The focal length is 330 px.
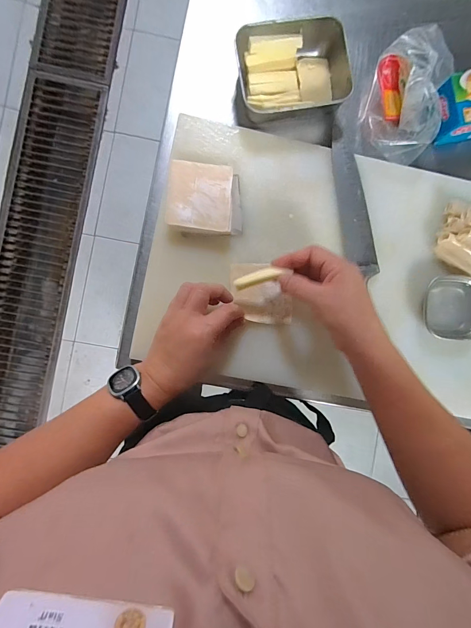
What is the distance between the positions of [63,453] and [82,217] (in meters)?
1.192

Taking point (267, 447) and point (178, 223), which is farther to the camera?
point (178, 223)

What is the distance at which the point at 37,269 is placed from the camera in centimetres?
141.7

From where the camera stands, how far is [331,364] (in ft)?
1.348

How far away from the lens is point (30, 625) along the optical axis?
13.6cm

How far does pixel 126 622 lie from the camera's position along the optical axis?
14.3 centimetres

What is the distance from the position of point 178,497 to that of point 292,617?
0.081 meters

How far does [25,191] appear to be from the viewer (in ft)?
4.371

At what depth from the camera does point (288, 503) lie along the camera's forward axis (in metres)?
0.197

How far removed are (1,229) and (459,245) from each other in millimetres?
1477

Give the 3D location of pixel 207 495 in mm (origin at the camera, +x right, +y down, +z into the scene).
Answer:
(-17, 111, 201)

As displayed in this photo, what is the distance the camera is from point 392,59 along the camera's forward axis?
42.0 cm

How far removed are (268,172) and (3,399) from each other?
1574 millimetres

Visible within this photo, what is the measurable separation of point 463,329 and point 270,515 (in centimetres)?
37.0

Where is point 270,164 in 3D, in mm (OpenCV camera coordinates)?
(44, -188, 417)

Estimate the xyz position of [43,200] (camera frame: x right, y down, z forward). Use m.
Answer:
(-0.817, -0.484, 1.413)

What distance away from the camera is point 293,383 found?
1.357ft

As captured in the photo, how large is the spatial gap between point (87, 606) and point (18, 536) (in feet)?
0.185

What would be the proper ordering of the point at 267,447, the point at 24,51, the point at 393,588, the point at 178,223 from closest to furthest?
the point at 393,588
the point at 267,447
the point at 178,223
the point at 24,51

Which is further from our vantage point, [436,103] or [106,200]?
[106,200]

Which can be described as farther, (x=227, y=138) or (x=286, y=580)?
(x=227, y=138)

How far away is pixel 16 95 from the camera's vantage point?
4.151ft

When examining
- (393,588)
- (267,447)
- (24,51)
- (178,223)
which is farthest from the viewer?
(24,51)
